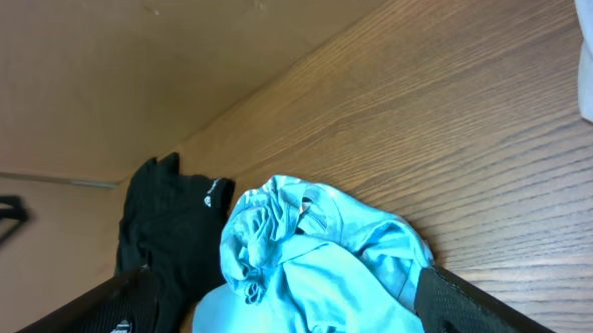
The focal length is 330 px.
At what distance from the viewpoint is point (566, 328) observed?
0.859ft

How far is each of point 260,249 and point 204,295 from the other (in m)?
0.228

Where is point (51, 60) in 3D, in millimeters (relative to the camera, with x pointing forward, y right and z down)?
(494, -386, -167)

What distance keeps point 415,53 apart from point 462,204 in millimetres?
202

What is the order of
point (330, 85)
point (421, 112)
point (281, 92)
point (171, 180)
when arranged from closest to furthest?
point (421, 112)
point (330, 85)
point (281, 92)
point (171, 180)

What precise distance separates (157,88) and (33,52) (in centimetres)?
18.7

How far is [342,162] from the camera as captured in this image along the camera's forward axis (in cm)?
45.3

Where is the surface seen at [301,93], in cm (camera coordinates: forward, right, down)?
(54.9, 0.8, -12.3)

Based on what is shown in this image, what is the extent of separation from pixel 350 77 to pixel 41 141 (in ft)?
2.338

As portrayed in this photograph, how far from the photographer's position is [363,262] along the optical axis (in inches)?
14.32

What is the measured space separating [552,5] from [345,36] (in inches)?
10.25

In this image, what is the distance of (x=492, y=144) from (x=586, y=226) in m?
0.101

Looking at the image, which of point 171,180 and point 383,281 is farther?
point 171,180

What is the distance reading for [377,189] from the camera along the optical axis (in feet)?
1.331

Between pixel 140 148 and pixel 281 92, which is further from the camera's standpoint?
pixel 140 148

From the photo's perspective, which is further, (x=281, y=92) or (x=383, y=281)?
(x=281, y=92)

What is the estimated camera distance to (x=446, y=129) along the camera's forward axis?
0.367 m

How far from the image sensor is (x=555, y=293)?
271 millimetres

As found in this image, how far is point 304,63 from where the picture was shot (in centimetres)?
56.5

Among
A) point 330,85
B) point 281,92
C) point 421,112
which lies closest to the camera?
point 421,112

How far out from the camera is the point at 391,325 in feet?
1.037

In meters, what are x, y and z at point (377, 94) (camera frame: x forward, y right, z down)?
(0.443, 0.110, -0.097)

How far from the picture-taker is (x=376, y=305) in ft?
1.060
